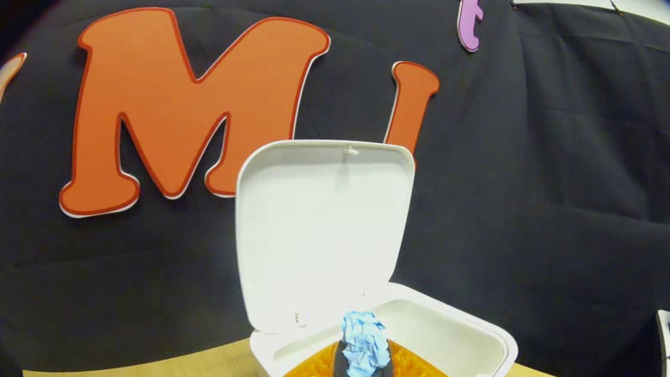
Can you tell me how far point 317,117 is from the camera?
42.5cm

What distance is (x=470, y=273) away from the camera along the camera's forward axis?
0.69m

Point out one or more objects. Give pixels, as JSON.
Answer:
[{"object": "paper", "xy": [365, 345]}]

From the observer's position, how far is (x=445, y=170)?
2.187ft

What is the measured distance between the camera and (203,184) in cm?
34.6

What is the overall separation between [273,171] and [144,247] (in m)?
0.26

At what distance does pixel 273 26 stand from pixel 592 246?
0.89 meters

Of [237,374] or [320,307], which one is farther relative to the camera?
[237,374]

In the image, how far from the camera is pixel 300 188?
215 mm

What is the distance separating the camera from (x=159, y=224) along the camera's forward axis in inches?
12.44

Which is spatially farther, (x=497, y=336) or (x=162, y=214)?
(x=162, y=214)

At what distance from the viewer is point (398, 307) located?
27.6cm

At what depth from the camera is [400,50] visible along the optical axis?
0.48 m

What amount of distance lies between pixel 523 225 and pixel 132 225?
0.87 meters

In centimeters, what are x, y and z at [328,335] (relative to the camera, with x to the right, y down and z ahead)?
(-1.0, 16.5, 23.9)

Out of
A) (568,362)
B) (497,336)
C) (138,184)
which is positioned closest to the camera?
(497,336)

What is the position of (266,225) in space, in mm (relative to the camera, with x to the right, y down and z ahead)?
(-53, 31, 206)

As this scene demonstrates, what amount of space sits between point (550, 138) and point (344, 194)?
71.6 cm
